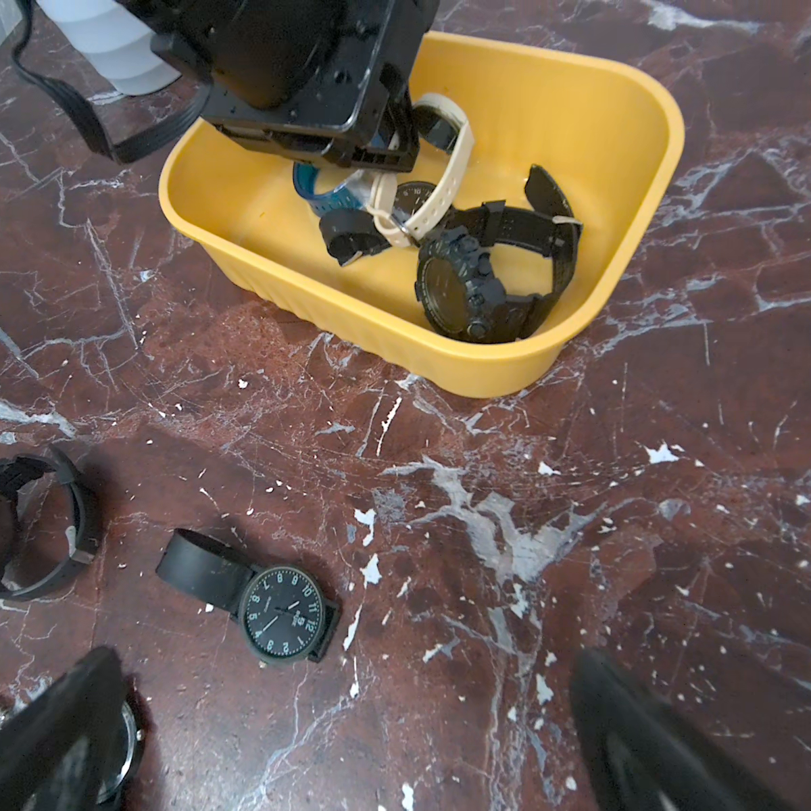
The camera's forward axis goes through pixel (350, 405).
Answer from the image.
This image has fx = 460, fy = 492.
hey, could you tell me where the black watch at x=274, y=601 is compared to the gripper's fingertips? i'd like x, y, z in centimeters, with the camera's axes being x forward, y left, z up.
(11.8, 3.2, -3.3)

